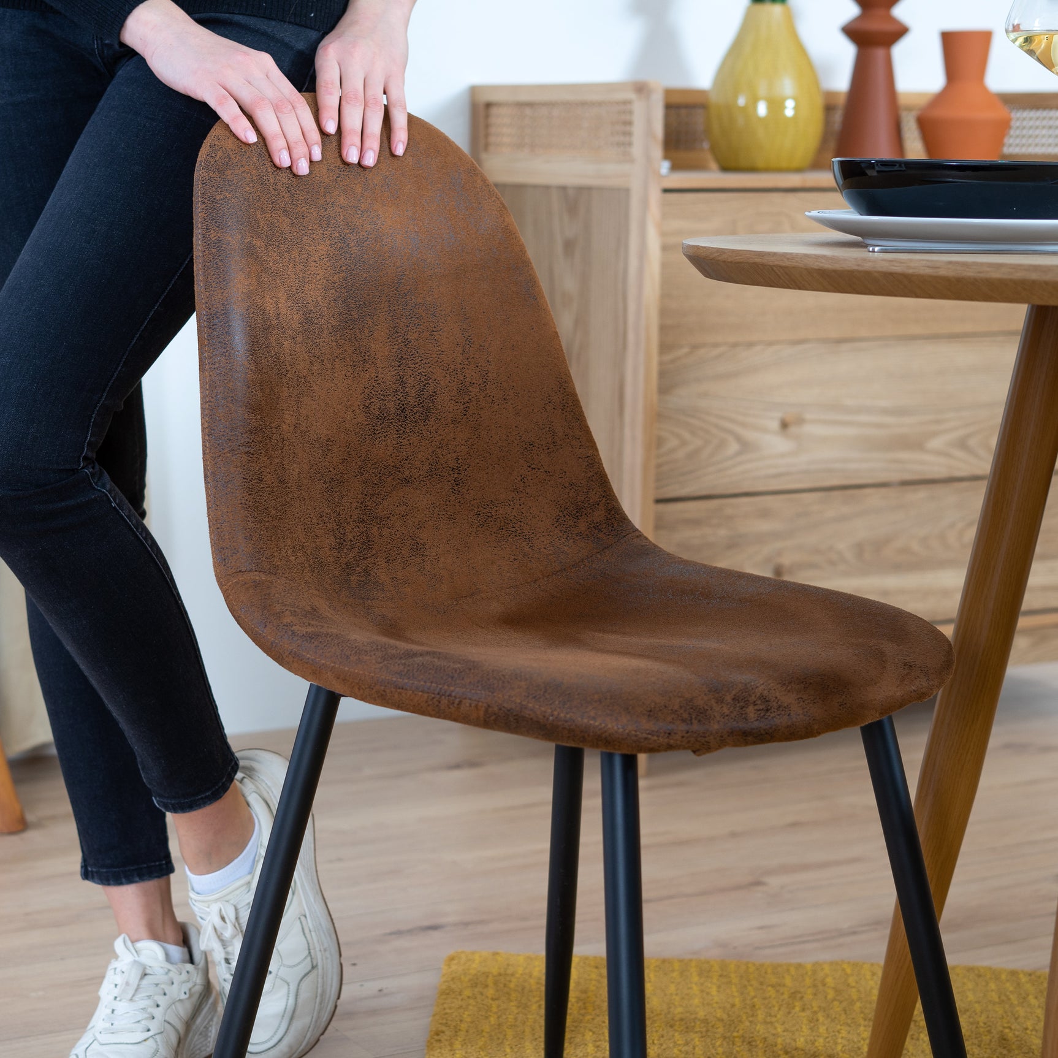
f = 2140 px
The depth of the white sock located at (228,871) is 1.84 m.
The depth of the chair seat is 1.54 m.
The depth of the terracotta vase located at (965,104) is 2.68 m.
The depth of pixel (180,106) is 1.69 m.
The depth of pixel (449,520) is 1.71 m.
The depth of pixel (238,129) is 1.61 m.
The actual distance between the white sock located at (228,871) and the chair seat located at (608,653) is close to 0.48 m.
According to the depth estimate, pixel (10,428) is 1.63 m from the camera.
